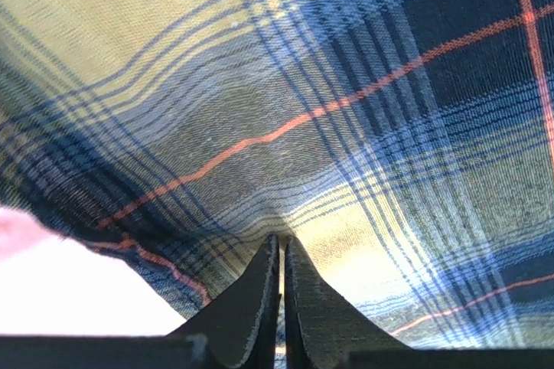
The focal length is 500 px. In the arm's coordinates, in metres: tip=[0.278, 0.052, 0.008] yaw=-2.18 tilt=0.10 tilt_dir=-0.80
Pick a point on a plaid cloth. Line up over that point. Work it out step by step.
Plaid cloth: pixel (442, 87)
Where the gripper would land: (282, 240)
Offset right in the image: about 0.038 m
Offset up in the image: about 0.052 m
Image right, in the arm's axes = (cos(yaw), sin(yaw)) = (cos(-2.18), sin(-2.18)) = (-0.572, -0.820)
Image up, in the arm's axes = (-sin(yaw), cos(yaw)) = (0.820, -0.572)
Move = offset right * image right + offset up * image up = 0.038 * (-0.572, -0.820) + 0.052 * (0.820, -0.572) = (0.021, -0.061) m
Goal = tip + move = (0.278, 0.052) + (0.021, -0.061) = (0.299, -0.009) m
Length of the move = sqrt(0.021^2 + (-0.061)^2) = 0.065 m
Lined up already (within 0.02 m)? 0.065 >= 0.02, so no
